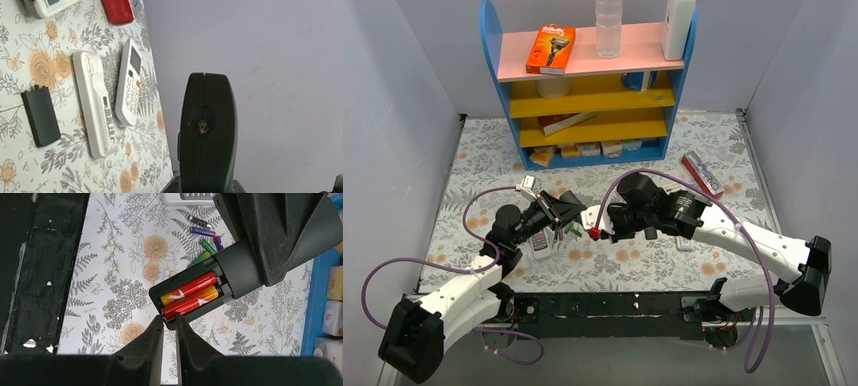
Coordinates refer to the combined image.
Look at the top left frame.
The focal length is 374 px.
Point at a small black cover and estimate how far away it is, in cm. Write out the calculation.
Location: (40, 116)
Edges: (33, 86), (49, 144)
Span in the image = sqrt((49 - 33)^2 + (144 - 86)^2) = 60 px
Physical span: about 6.0 cm
Depth = focal length * physical span / span in the image = 374 * 6.0 / 60 = 37.4 cm
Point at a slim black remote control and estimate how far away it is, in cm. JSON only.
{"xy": [207, 146], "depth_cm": 8.5}
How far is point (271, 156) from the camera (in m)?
0.800
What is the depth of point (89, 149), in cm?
46.4
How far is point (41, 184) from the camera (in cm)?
36.5
